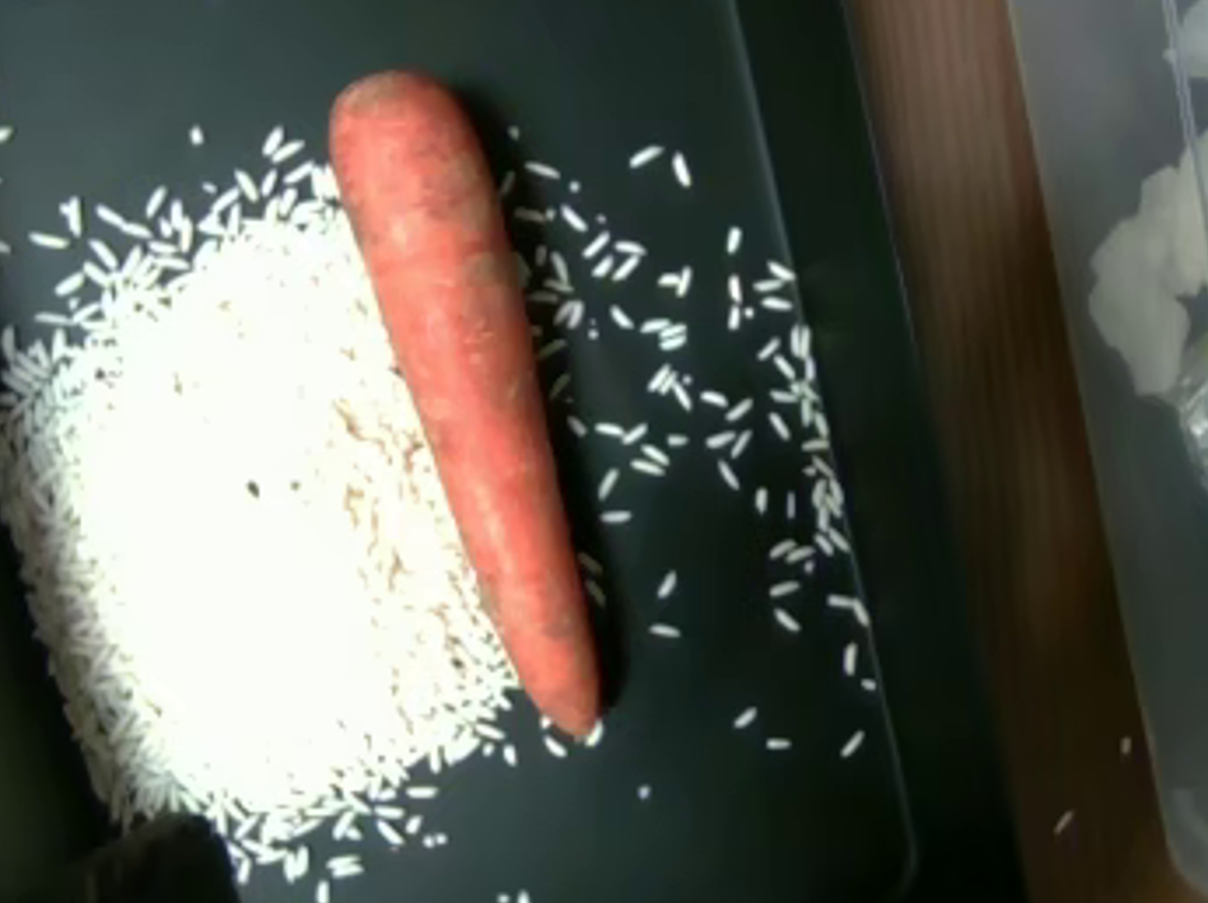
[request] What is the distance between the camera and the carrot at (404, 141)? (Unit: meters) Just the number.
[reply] 0.215
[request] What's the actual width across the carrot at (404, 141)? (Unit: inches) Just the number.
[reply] 0.9
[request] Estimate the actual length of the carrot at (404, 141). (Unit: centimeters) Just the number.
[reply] 13.6
